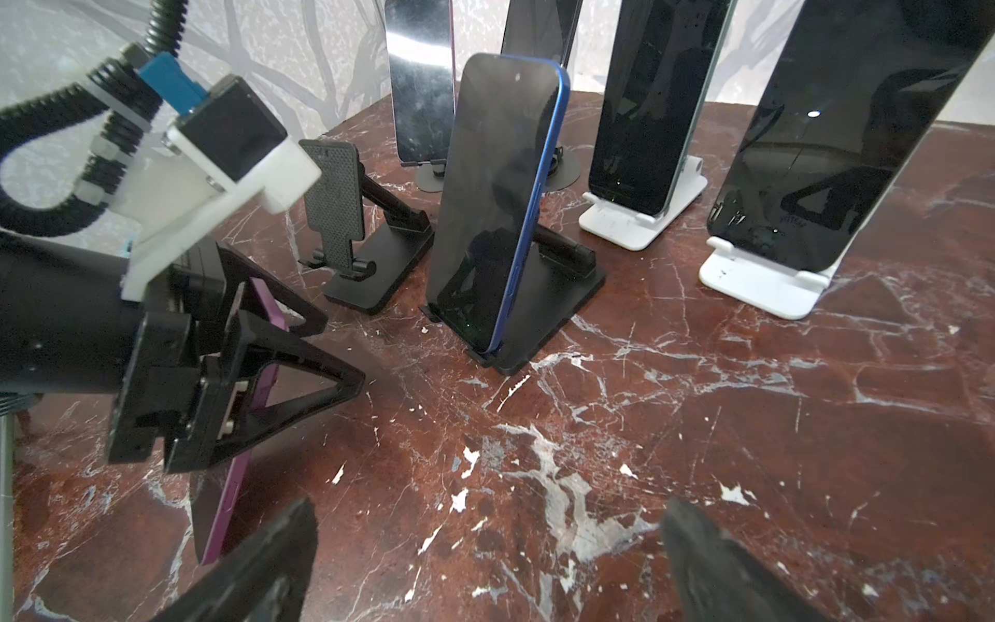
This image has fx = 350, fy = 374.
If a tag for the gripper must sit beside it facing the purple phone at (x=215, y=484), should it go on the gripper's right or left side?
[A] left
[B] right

[A]

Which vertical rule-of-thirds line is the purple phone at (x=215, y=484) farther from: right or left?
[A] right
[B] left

[A]

